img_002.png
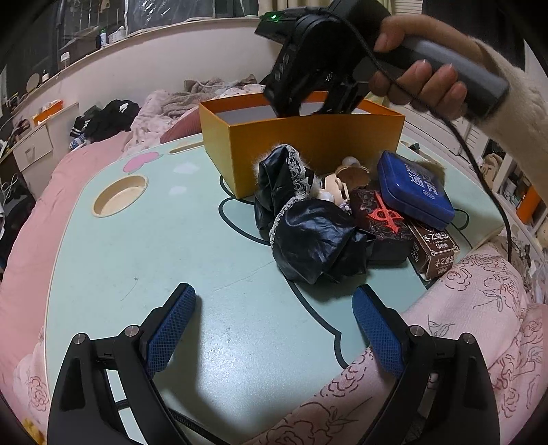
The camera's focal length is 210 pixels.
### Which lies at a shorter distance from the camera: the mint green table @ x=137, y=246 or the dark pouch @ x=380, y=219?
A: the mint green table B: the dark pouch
B

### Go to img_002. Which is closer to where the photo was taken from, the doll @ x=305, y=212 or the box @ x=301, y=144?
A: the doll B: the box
A

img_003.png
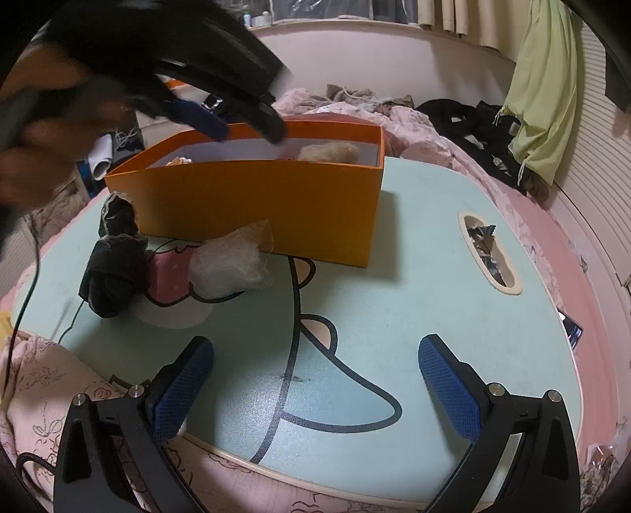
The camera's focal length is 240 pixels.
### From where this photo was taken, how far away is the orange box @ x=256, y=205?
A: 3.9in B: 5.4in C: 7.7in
B

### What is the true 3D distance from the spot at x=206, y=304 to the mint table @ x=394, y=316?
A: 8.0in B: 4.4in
B

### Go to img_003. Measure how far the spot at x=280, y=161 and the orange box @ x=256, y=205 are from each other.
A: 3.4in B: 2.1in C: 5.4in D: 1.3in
D

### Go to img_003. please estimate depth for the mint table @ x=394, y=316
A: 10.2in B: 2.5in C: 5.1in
C

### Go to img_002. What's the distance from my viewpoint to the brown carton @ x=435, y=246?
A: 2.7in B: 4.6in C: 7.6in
B

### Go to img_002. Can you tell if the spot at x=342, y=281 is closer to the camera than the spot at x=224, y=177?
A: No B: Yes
B

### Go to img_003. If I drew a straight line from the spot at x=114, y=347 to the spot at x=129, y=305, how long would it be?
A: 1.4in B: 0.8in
A

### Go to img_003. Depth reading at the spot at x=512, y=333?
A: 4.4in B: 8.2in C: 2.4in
A

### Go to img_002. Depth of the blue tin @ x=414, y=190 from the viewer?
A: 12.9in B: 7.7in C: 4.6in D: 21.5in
C

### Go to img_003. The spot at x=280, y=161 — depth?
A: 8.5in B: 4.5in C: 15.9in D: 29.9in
B

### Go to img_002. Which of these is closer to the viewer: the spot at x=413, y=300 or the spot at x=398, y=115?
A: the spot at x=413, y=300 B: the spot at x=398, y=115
A

